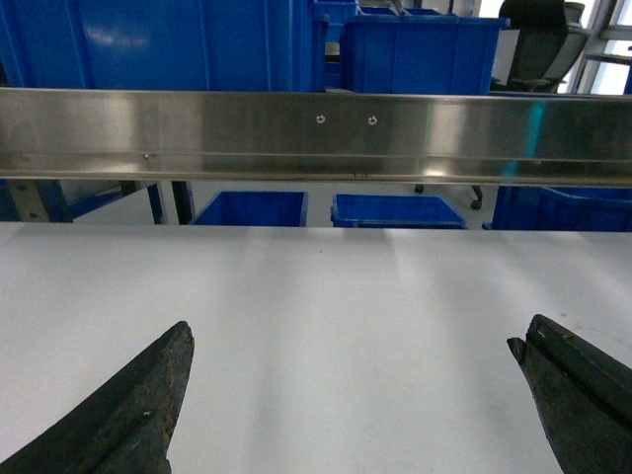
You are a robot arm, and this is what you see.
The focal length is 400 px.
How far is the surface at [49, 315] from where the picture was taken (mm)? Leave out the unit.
397
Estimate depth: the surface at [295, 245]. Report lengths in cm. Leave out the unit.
51.6
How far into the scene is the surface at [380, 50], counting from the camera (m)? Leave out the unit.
0.884
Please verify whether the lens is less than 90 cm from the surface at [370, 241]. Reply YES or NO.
YES
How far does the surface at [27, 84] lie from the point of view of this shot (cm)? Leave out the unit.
43.4
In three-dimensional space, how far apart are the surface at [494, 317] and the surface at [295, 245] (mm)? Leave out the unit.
249
